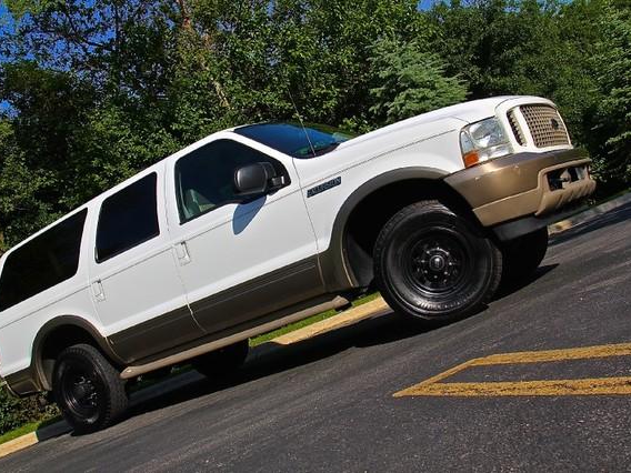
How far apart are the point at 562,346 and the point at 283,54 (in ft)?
50.8

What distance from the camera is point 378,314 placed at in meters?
8.29

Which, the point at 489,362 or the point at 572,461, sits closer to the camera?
the point at 572,461

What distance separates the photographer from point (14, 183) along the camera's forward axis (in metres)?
15.0

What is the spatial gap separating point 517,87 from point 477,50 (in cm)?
226

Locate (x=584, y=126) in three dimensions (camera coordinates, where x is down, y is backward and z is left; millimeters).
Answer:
(-4117, -25292, -10033)

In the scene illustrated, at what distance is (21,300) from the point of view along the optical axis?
6.94m

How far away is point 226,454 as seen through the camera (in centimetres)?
390

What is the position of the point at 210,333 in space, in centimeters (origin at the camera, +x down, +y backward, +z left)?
(86, -594, 93)

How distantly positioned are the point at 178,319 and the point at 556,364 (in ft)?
11.4

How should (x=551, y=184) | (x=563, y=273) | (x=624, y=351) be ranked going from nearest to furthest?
(x=624, y=351) → (x=551, y=184) → (x=563, y=273)

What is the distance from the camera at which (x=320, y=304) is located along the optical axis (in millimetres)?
5474

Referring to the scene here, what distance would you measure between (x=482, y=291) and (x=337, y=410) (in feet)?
5.32

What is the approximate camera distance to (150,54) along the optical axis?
19400mm

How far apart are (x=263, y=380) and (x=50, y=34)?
18.0 meters

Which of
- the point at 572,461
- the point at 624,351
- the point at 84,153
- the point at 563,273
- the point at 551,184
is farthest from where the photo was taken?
the point at 84,153

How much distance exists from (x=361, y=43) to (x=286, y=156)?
14760 mm

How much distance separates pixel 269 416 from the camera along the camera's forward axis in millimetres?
4449

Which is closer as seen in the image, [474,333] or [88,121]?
[474,333]

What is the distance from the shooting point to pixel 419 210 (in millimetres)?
5035

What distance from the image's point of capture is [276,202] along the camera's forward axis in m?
5.45

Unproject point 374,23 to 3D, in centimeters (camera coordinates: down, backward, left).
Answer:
(-600, -1907, -168)

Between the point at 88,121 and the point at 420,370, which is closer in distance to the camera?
the point at 420,370
